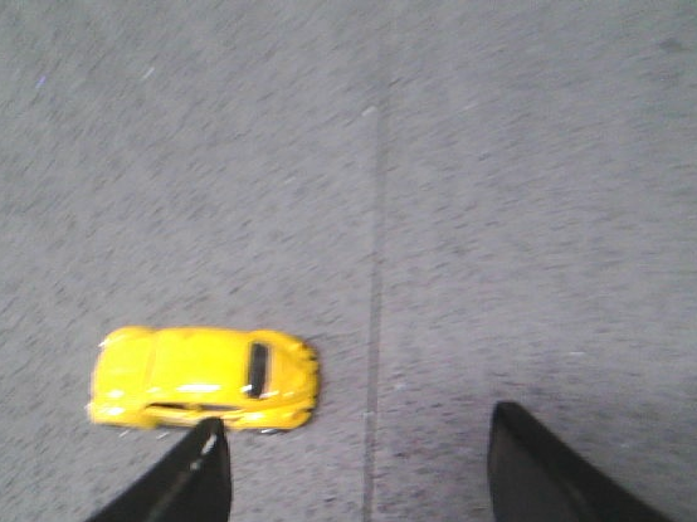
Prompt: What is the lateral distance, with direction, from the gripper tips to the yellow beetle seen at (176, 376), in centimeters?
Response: My estimate is 8.1 cm to the left.

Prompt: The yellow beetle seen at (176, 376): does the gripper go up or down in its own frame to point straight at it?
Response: Go down.

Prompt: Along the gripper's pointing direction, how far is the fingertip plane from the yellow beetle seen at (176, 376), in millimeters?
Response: 141 mm more.

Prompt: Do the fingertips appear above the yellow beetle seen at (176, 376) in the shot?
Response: No.

